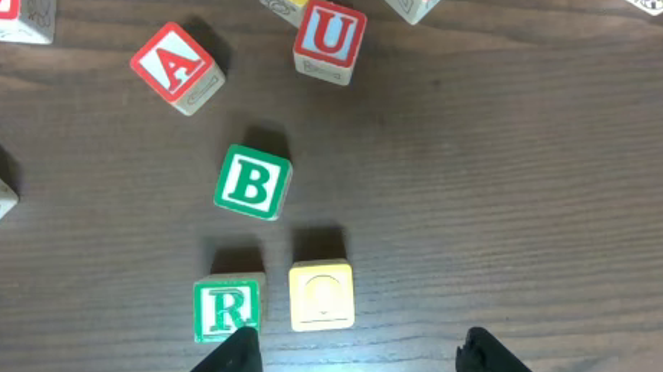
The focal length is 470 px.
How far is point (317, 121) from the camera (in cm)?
25.6
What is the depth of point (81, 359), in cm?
23.9
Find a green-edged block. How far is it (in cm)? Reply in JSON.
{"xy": [255, 176], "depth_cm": 22.2}
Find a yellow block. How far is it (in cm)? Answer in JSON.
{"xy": [319, 277], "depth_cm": 22.1}
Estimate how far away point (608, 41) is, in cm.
27.3
